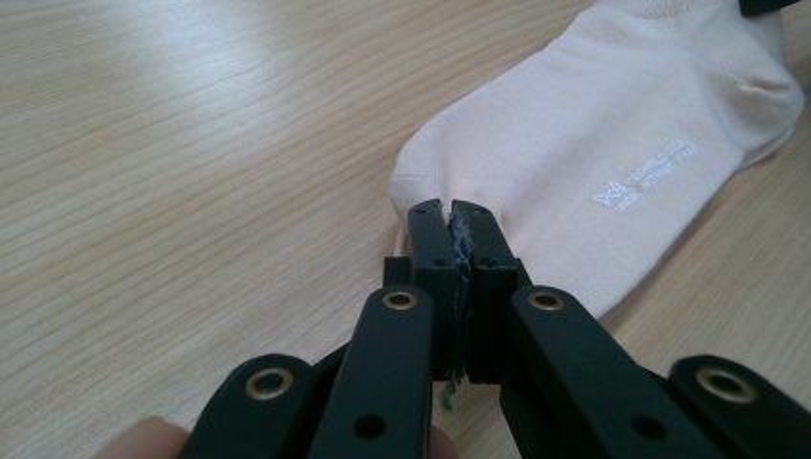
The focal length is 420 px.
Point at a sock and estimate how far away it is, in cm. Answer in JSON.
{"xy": [595, 144], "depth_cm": 14.2}
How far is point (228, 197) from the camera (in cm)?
14.1
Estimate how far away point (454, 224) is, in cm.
9.4
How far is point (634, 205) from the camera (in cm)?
12.9
